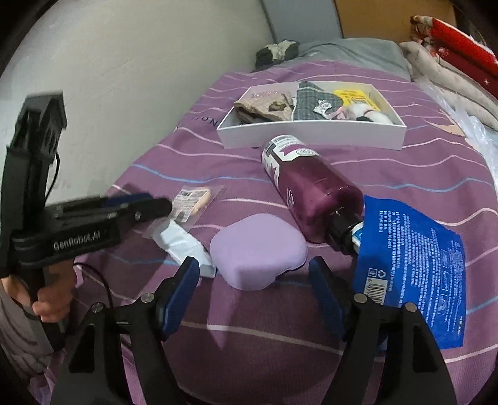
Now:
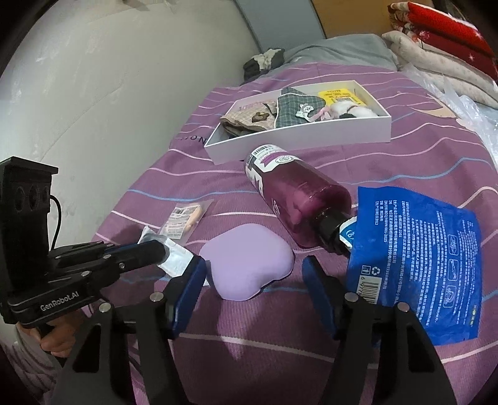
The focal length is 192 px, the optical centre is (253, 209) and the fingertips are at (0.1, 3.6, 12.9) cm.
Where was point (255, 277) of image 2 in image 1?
[268, 267]
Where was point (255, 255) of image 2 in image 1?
[271, 246]
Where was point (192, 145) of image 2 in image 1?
[203, 126]
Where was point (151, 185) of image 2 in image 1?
[157, 162]
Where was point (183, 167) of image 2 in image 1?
[193, 148]
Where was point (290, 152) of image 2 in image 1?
[308, 146]
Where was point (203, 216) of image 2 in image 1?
[212, 201]
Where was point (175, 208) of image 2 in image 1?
[181, 190]
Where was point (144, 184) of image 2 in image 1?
[150, 160]
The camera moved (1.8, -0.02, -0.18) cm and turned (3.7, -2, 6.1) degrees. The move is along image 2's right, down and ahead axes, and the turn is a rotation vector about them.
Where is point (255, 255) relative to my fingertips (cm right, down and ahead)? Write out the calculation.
In image 1: (271, 246)
Lens distortion: small
Without the rotation = (271, 246) rotated by (-3.7, 2, -6.1) degrees = (283, 257)
Shift in x = 283 − 255 = 28 px
Pixels from centre = 283 − 253 = 30 px
Depth = (focal length × move right − pixels from centre × move ahead) / shift = (192 × 1.8 − 30 × (-0.18)) / 28 = (345.6 − (-5.4)) / 28 = 351 / 28 = 12.5 cm
Right of the camera = (x − centre x) × depth / focal length = (255 − 253) × 12.5 / 192 = 0.1 cm
Down from the camera = (y − centre y) × depth / focal length = (255 − 209) × 12.5 / 192 = 3.0 cm
Offset = (right, down, depth) − fingertips = (0.1, 3.0, 12.5) − (0.1, 3.6, 12.9) = (0.0, -0.6, -0.4) cm
Between the fingers? yes
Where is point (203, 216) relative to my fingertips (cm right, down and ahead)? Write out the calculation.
In image 1: (212, 201)
Lens distortion: small
Without the rotation = (212, 201) rotated by (-3.7, 2, -6.1) degrees = (219, 217)
Shift in x = 219 − 203 = 16 px
Pixels from centre = 219 − 253 = -34 px
Depth = (focal length × move right − pixels from centre × move ahead) / shift = (192 × 1.8 − (-34) × (-0.18)) / 16 = (345.6 − 6.12) / 16 = 339.48 / 16 = 21.2 cm
Right of the camera ≈ -5.7 cm
Down from the camera ≈ 0.9 cm
Offset = (right, down, depth) − fingertips = (-5.7, 0.9, 21.2) − (0.1, 3.6, 12.9) = (-5.8, -2.7, 8.3) cm
Between the fingers? no
